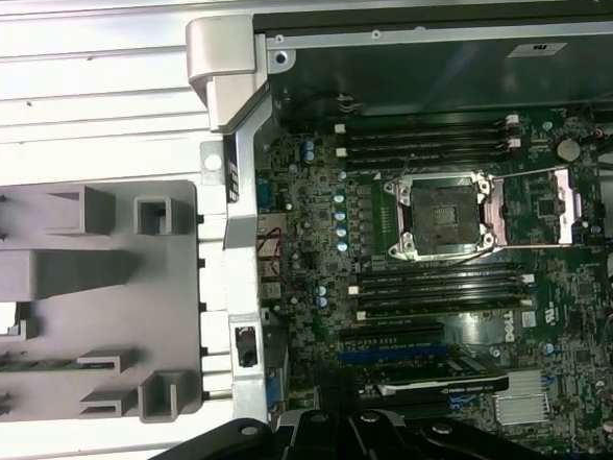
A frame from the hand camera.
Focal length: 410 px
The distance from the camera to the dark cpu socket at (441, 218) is 35.6 cm.
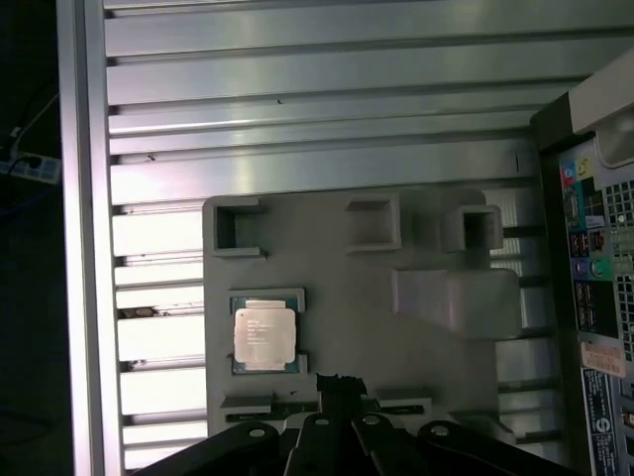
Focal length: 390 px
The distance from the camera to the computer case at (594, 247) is 26.4 cm.
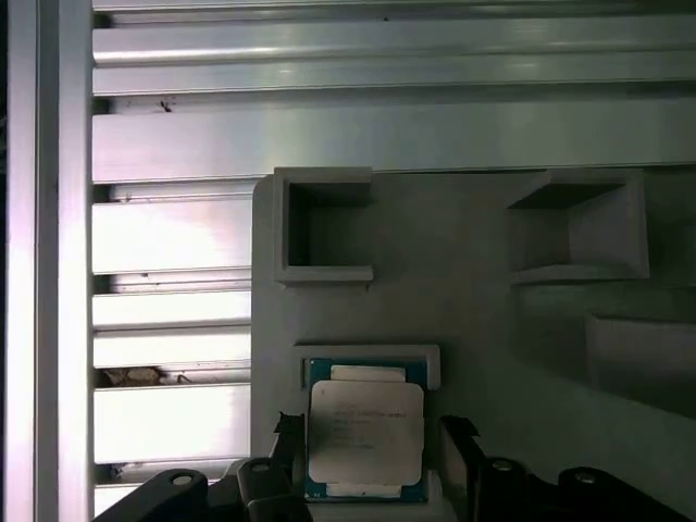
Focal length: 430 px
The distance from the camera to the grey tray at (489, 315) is 18.0 cm.
